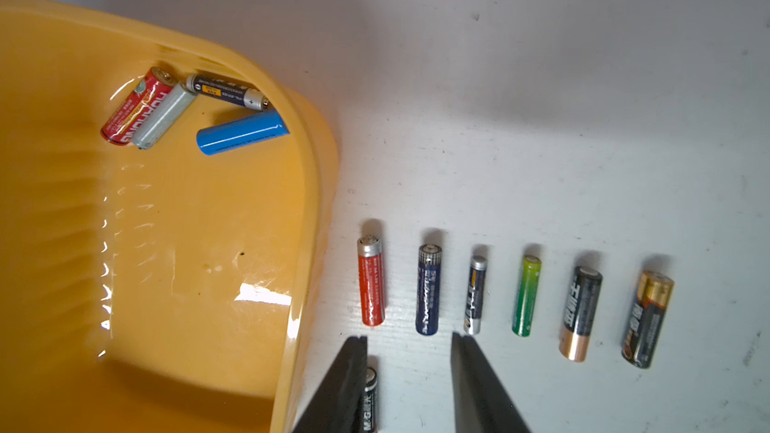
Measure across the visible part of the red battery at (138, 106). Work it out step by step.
True size ≈ 5.0 cm
Endpoints: (109, 142), (166, 72)
Size in the image = √((166 − 109)² + (142 − 72)²) = 90 px
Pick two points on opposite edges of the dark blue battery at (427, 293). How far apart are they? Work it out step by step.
True size ≈ 4.9 cm
Endpoints: (426, 335), (430, 244)
Size in the image = √((430 − 426)² + (335 − 244)²) = 91 px
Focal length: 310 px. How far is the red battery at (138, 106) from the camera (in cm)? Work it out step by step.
Depth = focal length × true size ÷ size in the image = 310 × 5.0 ÷ 90 = 17.2 cm
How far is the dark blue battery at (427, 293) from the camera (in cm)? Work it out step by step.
Depth = focal length × true size ÷ size in the image = 310 × 4.9 ÷ 91 = 16.7 cm
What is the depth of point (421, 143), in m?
0.172
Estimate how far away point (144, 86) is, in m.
0.164
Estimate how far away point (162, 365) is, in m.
0.205
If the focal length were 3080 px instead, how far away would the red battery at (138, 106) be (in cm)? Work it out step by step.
Depth = focal length × true size ÷ size in the image = 3080 × 5.0 ÷ 90 = 171.1 cm
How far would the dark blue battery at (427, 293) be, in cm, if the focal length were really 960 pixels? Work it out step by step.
Depth = focal length × true size ÷ size in the image = 960 × 4.9 ÷ 91 = 51.7 cm
